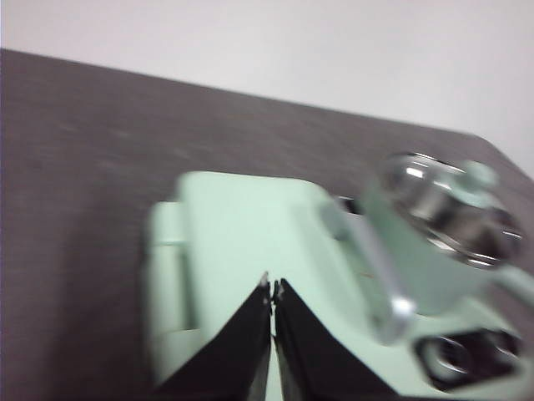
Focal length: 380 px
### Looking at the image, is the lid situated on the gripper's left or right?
Right

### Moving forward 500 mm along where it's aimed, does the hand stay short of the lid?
No

